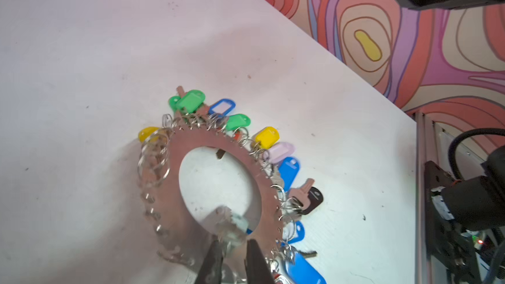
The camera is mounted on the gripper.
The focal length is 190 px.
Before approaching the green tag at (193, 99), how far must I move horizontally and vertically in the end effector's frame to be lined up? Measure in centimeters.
left by 5.1 cm, then up by 2.2 cm
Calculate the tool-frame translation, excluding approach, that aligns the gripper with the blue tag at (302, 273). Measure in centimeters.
right by 6.5 cm, then down by 9.9 cm
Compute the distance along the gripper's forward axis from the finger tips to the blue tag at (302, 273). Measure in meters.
about 0.049 m
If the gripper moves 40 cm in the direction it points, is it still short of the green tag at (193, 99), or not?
no
